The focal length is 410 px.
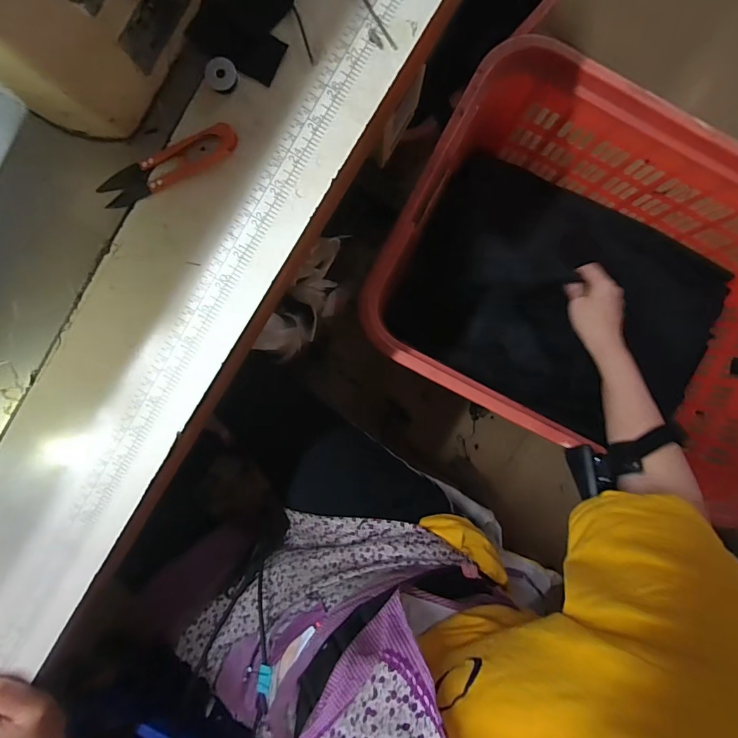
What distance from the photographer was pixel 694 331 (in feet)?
2.40

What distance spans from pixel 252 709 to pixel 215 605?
0.11 metres

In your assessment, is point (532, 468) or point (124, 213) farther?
point (532, 468)

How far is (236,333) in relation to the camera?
29.3 cm

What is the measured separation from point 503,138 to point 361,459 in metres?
0.56

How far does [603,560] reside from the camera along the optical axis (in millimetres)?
305

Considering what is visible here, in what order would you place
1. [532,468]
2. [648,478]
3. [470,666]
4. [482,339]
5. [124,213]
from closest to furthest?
[470,666] → [124,213] → [648,478] → [482,339] → [532,468]

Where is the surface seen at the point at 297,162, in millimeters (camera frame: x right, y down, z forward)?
(-49, -141, 283)

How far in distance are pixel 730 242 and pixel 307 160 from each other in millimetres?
693

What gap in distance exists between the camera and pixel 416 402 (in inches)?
41.15

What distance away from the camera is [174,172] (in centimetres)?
28.1

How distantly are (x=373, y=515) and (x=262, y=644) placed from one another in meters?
0.18

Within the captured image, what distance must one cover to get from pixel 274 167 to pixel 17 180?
0.572 feet

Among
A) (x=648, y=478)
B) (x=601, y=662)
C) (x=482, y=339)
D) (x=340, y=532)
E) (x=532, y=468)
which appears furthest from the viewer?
(x=532, y=468)

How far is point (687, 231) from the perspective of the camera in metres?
0.66

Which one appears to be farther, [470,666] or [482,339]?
[482,339]

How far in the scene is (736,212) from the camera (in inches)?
22.95

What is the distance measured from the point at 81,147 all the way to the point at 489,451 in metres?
0.98

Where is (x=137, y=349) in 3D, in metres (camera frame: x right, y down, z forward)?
(-0.165, -0.014, 0.295)

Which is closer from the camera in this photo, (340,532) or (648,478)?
(648,478)

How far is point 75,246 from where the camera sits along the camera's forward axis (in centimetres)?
28.7

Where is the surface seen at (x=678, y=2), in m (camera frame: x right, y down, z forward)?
(0.673, -0.799, 0.902)

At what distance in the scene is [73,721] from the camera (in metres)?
0.54
